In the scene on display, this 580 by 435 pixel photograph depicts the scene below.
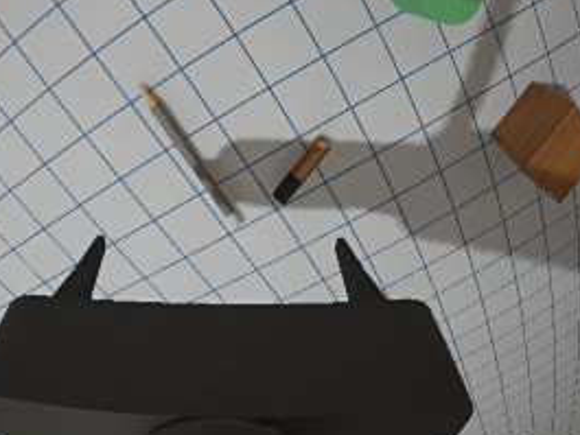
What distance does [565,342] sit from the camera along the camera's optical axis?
0.409m

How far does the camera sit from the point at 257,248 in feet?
0.932

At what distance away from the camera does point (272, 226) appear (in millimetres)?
277

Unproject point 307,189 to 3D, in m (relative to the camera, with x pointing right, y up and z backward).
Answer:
(0.011, 0.017, -0.266)

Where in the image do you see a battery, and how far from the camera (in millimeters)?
(300, 169), 248 millimeters

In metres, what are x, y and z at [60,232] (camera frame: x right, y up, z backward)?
(-0.148, -0.012, -0.259)

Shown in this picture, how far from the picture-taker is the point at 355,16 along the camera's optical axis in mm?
215

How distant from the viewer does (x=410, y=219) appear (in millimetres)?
289

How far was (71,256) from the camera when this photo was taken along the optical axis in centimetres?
27.0

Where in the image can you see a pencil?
[191,158]

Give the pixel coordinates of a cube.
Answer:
(548,140)

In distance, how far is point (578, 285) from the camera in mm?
361

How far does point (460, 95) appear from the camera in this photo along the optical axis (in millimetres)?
247
